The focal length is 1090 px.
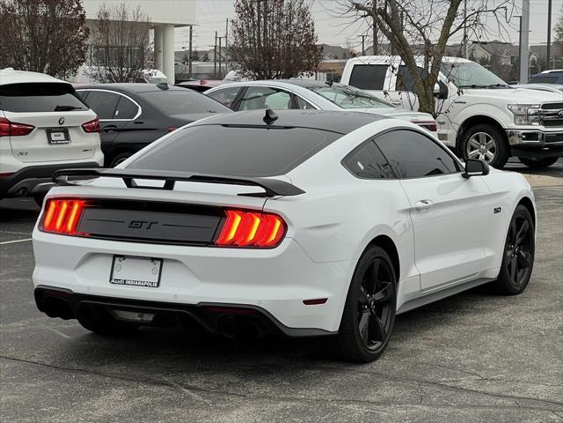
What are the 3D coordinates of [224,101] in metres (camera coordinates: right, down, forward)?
(-0.90, -1.73, 17.23)

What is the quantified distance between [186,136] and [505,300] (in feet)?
9.02

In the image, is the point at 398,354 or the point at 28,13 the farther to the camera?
the point at 28,13

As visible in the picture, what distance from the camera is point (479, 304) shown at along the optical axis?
7980mm

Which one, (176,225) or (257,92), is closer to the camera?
(176,225)

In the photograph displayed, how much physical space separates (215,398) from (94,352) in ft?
4.25

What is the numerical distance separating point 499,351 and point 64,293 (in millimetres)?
2580

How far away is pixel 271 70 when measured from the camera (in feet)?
99.2

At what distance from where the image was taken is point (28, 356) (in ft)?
21.0

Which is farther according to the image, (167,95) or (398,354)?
(167,95)

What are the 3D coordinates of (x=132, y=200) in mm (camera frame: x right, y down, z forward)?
(-800, -59, 5844)

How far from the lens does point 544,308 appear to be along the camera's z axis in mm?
7758

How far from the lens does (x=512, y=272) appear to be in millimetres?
8242

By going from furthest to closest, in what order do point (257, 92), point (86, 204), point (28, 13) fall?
point (28, 13) > point (257, 92) > point (86, 204)

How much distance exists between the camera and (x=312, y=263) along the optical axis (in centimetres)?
571

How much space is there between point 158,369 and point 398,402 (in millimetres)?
1435

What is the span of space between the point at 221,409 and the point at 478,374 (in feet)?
5.00

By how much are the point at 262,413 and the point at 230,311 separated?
1.96 feet

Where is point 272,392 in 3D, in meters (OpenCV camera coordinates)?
(-0.05, 0.93, 5.62)

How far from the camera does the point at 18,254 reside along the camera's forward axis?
10.4 m

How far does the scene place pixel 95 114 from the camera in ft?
43.9

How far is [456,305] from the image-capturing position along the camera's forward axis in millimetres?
7980

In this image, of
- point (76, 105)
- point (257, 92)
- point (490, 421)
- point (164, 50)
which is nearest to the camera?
point (490, 421)
